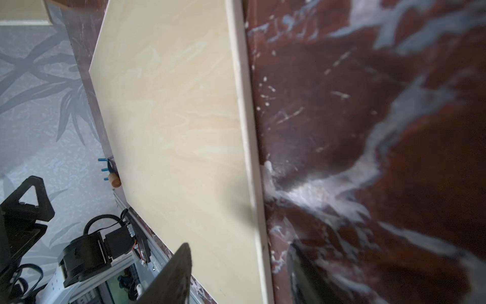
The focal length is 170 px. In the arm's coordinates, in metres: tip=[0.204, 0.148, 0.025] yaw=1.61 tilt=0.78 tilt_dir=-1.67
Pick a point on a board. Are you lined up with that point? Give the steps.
Board: at (169, 73)
Going straight down, the gripper lands at: (255, 235)
Gap right in the image ≈ -0.089 m
Gap up in the image ≈ 0.088 m
Image right, in the arm's axes = (cos(yaw), sin(yaw)) = (cos(1.61), sin(1.61)) = (-0.039, 0.999)
Image up, in the arm's axes = (-sin(yaw), cos(yaw)) = (-0.999, -0.039)
Move = gap right × image right + gap up × image up = -0.089 × (-0.039, 0.999) + 0.088 × (-0.999, -0.039) = (-0.084, -0.092) m
New position = tip + move = (0.204, 0.148) + (-0.084, -0.092) = (0.120, 0.056) m
Distance to move = √((-0.084)² + (-0.092)²) = 0.125 m
Lined up (within 0.02 m)? 0.125 ≥ 0.02, so no
